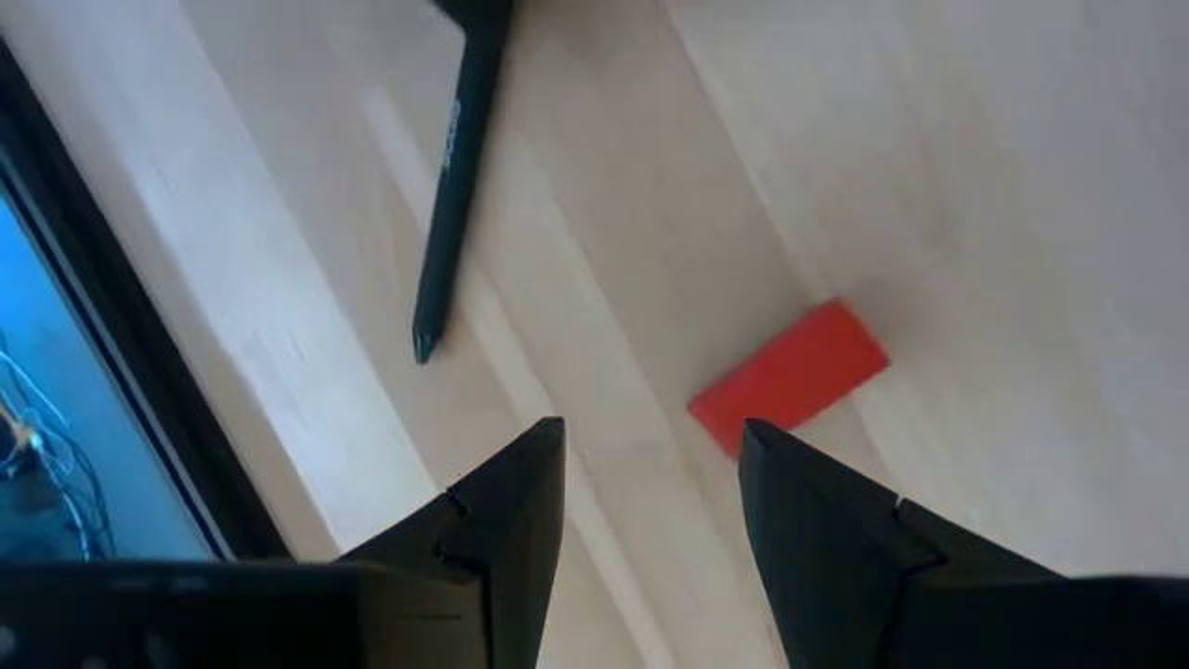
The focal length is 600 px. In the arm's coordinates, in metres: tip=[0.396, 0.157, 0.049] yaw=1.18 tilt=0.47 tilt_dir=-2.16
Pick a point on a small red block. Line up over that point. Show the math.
Small red block: pixel (823, 355)
Spot straight below the gripper: (729, 369)
Offset right in the picture ≈ 0.022 m
Offset up in the picture ≈ 0.007 m
Picture right, in the arm's axes = (cos(yaw), sin(yaw)) = (cos(1.18), sin(1.18)) = (0.381, 0.925)
Picture up, in the arm's axes = (-sin(yaw), cos(yaw)) = (-0.925, 0.381)
Move = offset right × picture right + offset up × picture up = 0.022 × (0.381, 0.925) + 0.007 × (-0.925, 0.381) = (0.002, 0.023) m
Target = tip + move = (0.396, 0.157) + (0.002, 0.023) = (0.398, 0.180) m
Distance to move = √(0.002² + 0.023²) = 0.023 m
Lined up already (within 0.02 m)? 0.023 ≥ 0.02, so no
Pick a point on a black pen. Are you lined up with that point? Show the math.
Black pen: pixel (459, 173)
Spot straight below the gripper: (729, 369)
Offset right in the picture ≈ -0.078 m
Offset up in the picture ≈ 0.049 m
Picture right, in the arm's axes = (cos(yaw), sin(yaw)) = (cos(1.18), sin(1.18)) = (0.381, 0.925)
Picture up, in the arm's axes = (-sin(yaw), cos(yaw)) = (-0.925, 0.381)
Move = offset right × picture right + offset up × picture up = -0.078 × (0.381, 0.925) + 0.049 × (-0.925, 0.381) = (-0.075, -0.053) m
Target = tip + move = (0.396, 0.157) + (-0.075, -0.053) = (0.321, 0.104) m
Distance to move = √((-0.075)² + (-0.053)²) = 0.092 m
Lined up (within 0.02 m)? 0.092 ≥ 0.02, so no
